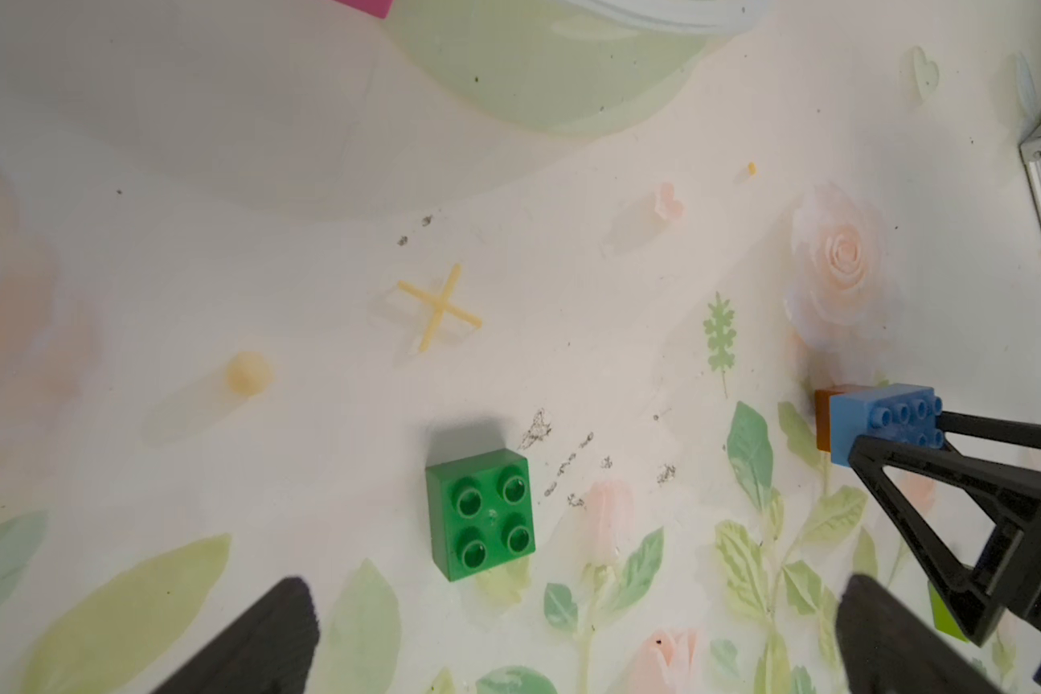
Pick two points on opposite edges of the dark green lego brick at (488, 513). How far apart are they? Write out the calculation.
Physical size ≈ 3.4 cm
Endpoints: (430, 523), (530, 506)
Size in pixels = √((530 − 430)² + (523 − 506)²) = 101 px
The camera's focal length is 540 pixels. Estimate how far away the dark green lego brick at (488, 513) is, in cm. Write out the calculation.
Distance = focal length × physical size / size in pixels = 540 × 3.4 / 101 = 18.2 cm
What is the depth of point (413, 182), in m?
0.194
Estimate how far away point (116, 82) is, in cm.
15.2
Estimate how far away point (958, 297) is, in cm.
38.9
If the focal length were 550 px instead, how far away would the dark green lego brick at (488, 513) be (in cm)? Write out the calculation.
Distance = focal length × physical size / size in pixels = 550 × 3.4 / 101 = 18.5 cm
